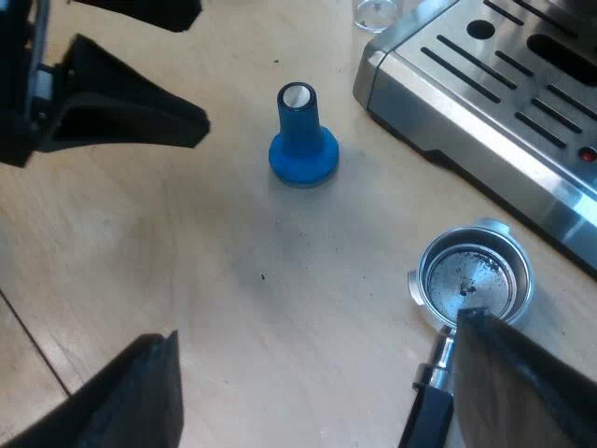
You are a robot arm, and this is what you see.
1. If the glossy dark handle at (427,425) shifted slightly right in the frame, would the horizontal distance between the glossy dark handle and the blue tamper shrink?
no
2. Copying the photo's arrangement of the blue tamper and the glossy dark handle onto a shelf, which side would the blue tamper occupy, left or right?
left
